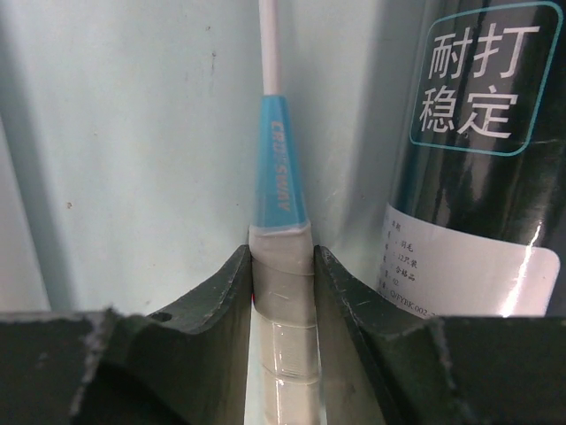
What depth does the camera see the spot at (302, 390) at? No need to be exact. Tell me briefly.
Close to 145 millimeters.
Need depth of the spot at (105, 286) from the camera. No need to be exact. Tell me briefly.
About 162 millimeters.
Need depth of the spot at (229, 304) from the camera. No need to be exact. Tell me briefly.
Estimated at 86 millimeters.
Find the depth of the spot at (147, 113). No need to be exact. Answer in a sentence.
It's roughly 143 millimeters from the lens.
